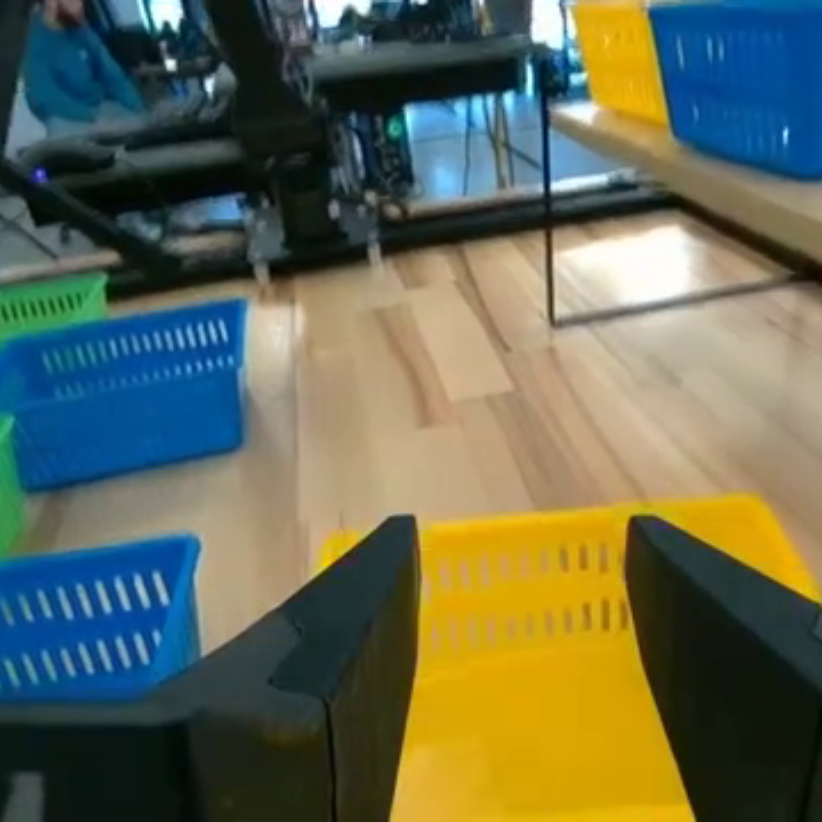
Query: Moving left or right — which one takes the gripper away from the blue basket located at (165, 380)?
Result: Right
Query: i need to know: does the blue basket located at (165, 380) go farther from the camera or closer to the camera when it's moved to the yellow basket located at (537, 740)?
Result: Closer
Query: Left or right: which way does the blue basket located at (165, 380) travel to reach the yellow basket located at (537, 740) in this shot?
Result: Right
Query: Which is it in the photo: is the yellow basket located at (537, 740) up or down from the blue basket located at (165, 380)?
Result: Down
